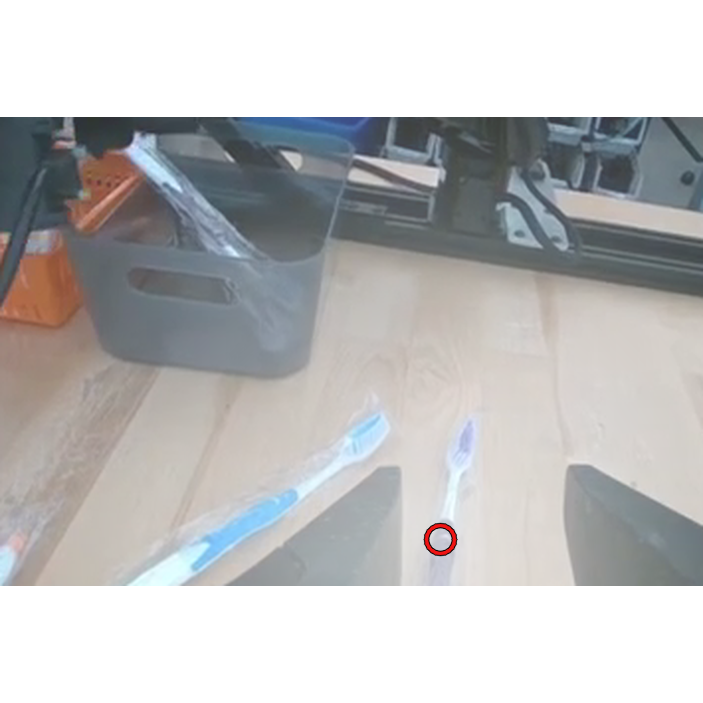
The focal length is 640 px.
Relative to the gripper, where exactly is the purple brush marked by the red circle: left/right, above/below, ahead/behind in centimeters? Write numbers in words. Zero centimetres to the left, twelve centimetres down, sixteen centimetres forward.
